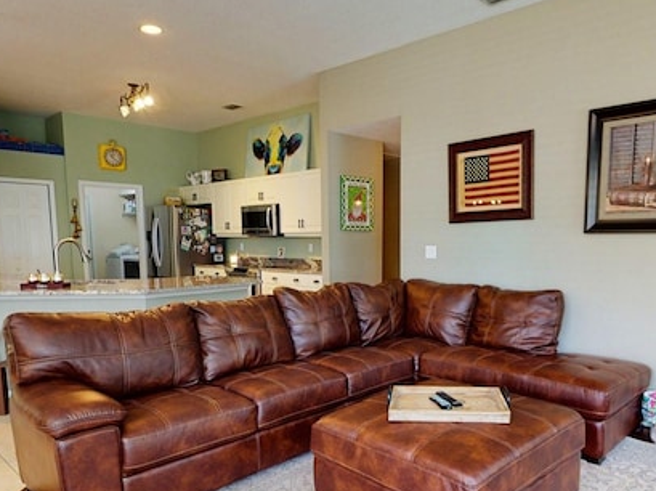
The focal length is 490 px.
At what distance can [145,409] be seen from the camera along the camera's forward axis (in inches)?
90.7

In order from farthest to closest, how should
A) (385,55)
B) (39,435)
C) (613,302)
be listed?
(385,55), (613,302), (39,435)

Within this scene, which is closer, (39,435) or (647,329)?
(39,435)

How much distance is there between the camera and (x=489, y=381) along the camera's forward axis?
9.48 ft

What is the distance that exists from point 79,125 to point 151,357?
5639 mm

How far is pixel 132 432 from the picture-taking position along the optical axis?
209cm

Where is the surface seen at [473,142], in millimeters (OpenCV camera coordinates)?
(1216, -840, 3996)

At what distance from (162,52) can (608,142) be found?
12.7ft

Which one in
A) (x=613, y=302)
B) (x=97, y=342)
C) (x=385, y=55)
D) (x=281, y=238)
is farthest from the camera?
(x=281, y=238)

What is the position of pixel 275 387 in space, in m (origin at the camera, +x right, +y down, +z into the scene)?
(-0.28, 0.77, 2.61)

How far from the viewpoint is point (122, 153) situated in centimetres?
764

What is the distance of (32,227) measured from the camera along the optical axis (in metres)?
7.16

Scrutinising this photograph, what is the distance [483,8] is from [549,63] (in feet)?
2.13

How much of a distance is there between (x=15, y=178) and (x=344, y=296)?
5417 millimetres

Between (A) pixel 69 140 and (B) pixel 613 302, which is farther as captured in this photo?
(A) pixel 69 140

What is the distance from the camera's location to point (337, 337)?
3.50 m

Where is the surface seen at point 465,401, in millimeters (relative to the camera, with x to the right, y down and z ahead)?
(635, 720, 2113)

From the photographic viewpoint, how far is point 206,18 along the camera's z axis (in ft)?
13.3

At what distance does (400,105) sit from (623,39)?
6.24 ft

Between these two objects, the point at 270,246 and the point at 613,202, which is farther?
the point at 270,246

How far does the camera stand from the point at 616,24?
3188 millimetres

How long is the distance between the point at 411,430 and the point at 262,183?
16.9 feet

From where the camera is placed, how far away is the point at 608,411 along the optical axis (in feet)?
7.81
